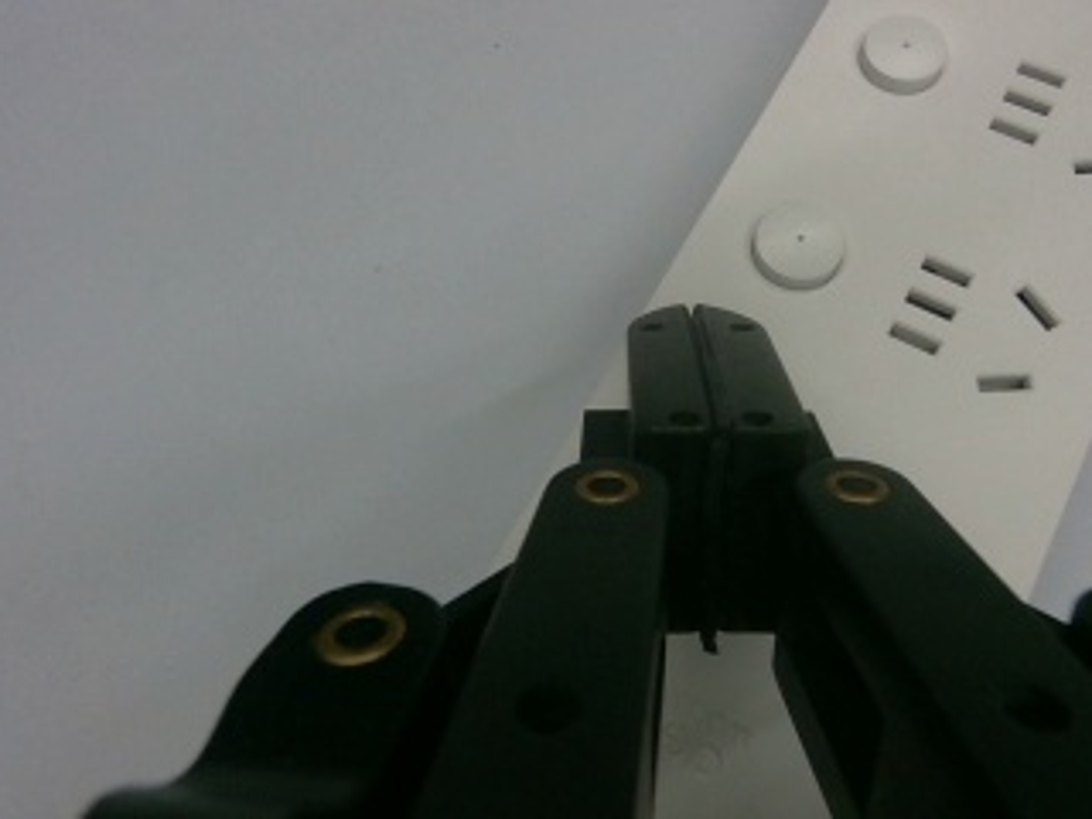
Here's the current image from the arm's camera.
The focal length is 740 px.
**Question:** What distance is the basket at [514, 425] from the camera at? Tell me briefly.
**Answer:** I can't find the basket in this picture.

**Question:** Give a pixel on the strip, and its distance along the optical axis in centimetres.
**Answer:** [919, 257], 12 centimetres

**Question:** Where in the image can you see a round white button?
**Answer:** [800, 250]

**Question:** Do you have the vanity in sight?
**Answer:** no

